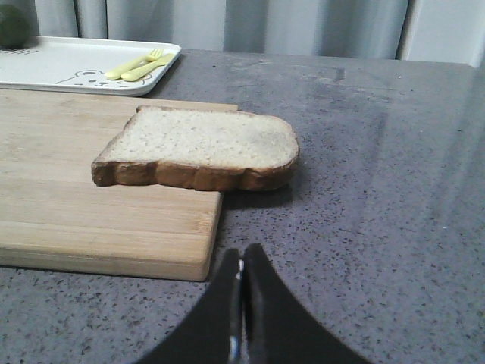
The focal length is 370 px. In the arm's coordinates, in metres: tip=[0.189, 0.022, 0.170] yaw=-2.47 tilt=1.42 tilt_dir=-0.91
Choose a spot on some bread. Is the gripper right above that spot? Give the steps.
Bread: pixel (201, 148)
Going straight down, the gripper lands: below the picture
Gap right in the picture ≈ -0.031 m
Gap up in the picture ≈ 0.157 m
Picture right, in the arm's axes = (cos(yaw), sin(yaw)) = (cos(-2.47), sin(-2.47)) = (-0.783, -0.622)
Picture up, in the arm's axes = (-sin(yaw), cos(yaw)) = (0.622, -0.783)
Move = gap right × picture right + gap up × picture up = -0.031 × (-0.783, -0.622) + 0.157 × (0.622, -0.783) = (0.122, -0.104) m
Target = tip + move = (0.189, 0.022) + (0.122, -0.104) = (0.311, -0.082) m
Length of the move = √(0.122² + (-0.104)²) = 0.160 m
Lined up (within 0.02 m)? 0.160 ≥ 0.02, so no
